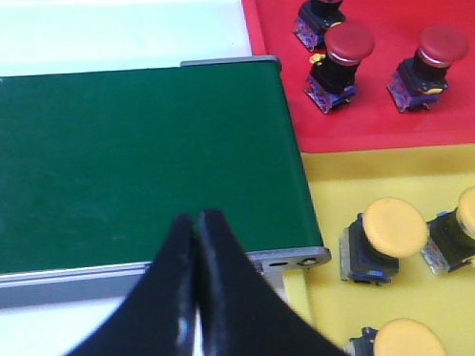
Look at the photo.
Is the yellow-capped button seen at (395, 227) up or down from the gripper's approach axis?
down

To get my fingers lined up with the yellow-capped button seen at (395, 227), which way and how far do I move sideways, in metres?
right by 0.12m

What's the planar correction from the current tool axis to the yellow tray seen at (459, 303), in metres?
right by 0.18m / down by 0.17m

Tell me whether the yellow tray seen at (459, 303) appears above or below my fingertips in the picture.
below

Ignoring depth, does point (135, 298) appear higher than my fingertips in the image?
no

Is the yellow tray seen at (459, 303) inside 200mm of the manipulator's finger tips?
no

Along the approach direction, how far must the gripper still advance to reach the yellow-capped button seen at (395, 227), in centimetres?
~15cm

